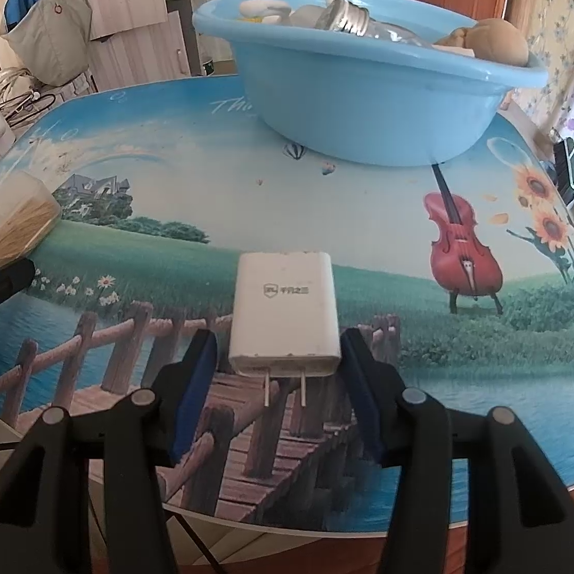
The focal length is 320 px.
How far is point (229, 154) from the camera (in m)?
0.204
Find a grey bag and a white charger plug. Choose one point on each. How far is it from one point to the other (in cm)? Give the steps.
Grey bag: pixel (51, 38), depth ≈ 54.6 cm
White charger plug: pixel (285, 316), depth ≈ 10.5 cm
Difference across the image ≈ 88.3 cm
Depth difference = 54.6 - 10.5 = 44.1 cm
Distance = √(difference across the image² + depth difference²) = √(88.3² + 44.1²) = 98.7 cm
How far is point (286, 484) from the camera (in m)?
0.092
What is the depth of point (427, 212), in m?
0.167
